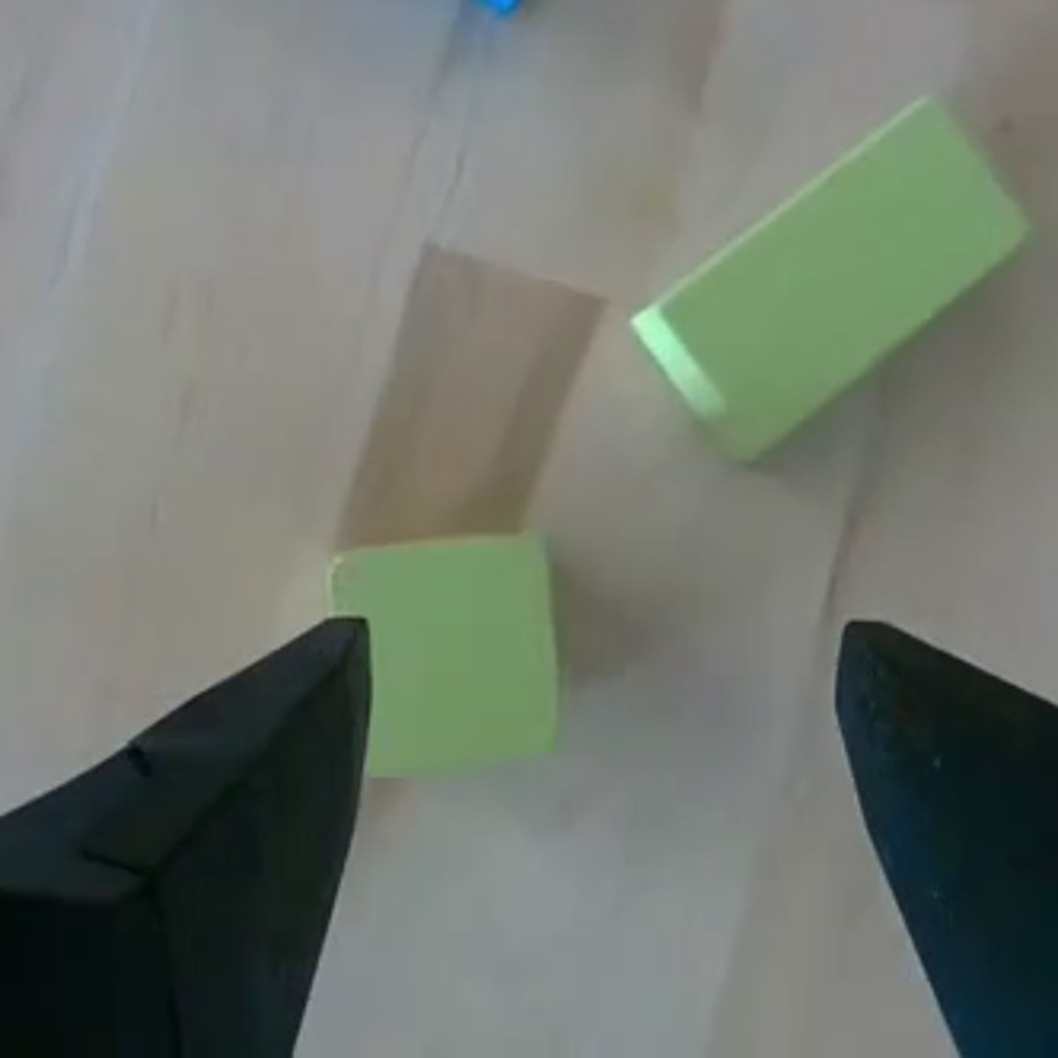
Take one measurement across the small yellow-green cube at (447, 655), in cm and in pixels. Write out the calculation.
Actual size ≈ 3.2 cm
Edge pixels: (434, 539), (460, 770)
Size in pixels = √((460 − 434)² + (770 − 539)²) = 232 px
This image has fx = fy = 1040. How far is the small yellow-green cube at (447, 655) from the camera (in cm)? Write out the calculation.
Distance = focal length × actual size ÷ size in pixels = 1040 × 3.2 ÷ 232 = 14.3 cm
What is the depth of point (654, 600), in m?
0.168
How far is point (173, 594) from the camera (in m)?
0.157
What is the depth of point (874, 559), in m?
0.173
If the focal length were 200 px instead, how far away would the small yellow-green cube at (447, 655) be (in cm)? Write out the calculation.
Distance = focal length × actual size ÷ size in pixels = 200 × 3.2 ÷ 232 = 2.8 cm
